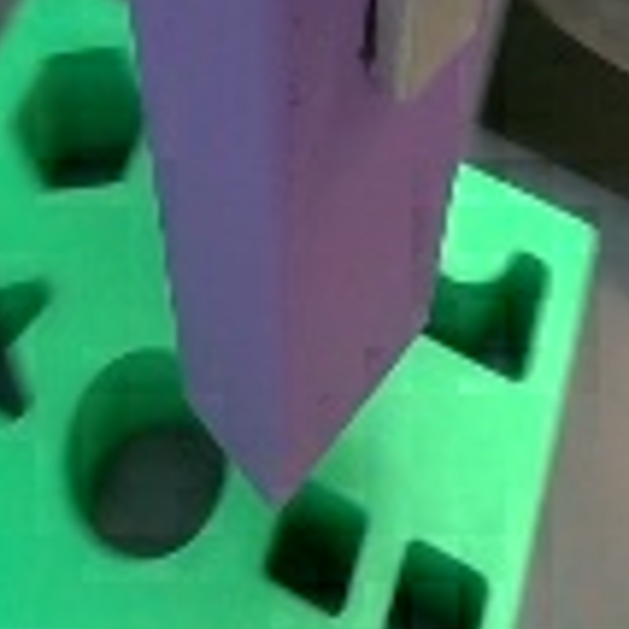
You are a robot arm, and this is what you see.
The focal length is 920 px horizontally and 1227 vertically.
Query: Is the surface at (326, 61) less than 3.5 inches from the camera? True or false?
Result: false
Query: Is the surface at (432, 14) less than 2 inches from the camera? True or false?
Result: false
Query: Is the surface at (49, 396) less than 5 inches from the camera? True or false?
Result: false
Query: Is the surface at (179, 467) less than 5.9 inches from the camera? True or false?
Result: false
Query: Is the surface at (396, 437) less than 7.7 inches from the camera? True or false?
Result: false
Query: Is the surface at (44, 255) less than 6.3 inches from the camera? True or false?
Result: false
